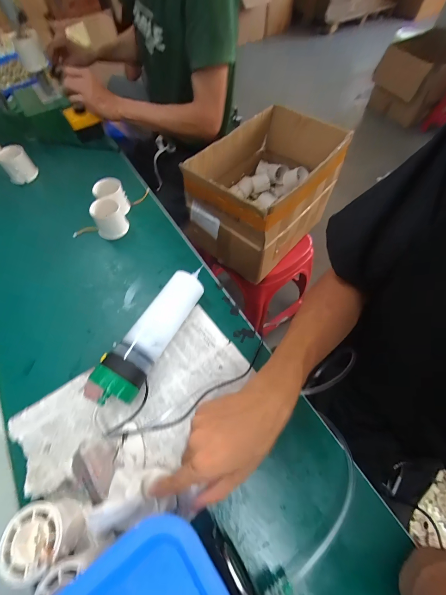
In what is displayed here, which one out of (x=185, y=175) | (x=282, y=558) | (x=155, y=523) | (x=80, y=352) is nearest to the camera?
(x=155, y=523)

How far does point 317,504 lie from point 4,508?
35.0 cm

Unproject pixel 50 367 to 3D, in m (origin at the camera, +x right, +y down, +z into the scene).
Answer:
(-0.255, 0.103, 0.386)

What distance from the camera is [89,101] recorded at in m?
0.620

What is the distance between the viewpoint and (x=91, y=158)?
0.606 m

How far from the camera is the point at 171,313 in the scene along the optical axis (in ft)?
1.218

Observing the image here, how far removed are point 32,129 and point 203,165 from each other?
42.0 cm

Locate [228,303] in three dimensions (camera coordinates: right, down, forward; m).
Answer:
(0.009, 0.010, 0.425)

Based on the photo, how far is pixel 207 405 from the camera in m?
0.276

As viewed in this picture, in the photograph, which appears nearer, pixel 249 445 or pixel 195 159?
pixel 249 445

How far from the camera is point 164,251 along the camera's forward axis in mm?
485

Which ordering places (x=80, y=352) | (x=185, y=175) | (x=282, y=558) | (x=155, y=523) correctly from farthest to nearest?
(x=185, y=175)
(x=80, y=352)
(x=282, y=558)
(x=155, y=523)

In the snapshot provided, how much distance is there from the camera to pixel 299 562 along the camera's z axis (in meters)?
0.275

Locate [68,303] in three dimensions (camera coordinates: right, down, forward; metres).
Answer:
(-0.255, 0.010, 0.431)

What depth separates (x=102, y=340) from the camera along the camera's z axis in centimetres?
39.7

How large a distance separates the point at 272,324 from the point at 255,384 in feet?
2.703

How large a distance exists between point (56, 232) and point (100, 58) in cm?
69.3

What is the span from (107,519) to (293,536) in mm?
197

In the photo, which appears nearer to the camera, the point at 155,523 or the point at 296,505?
the point at 155,523

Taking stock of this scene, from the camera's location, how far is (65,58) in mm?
757

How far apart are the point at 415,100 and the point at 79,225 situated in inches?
92.15

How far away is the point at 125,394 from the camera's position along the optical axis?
31.2 centimetres

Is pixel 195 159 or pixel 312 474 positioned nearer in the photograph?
pixel 312 474
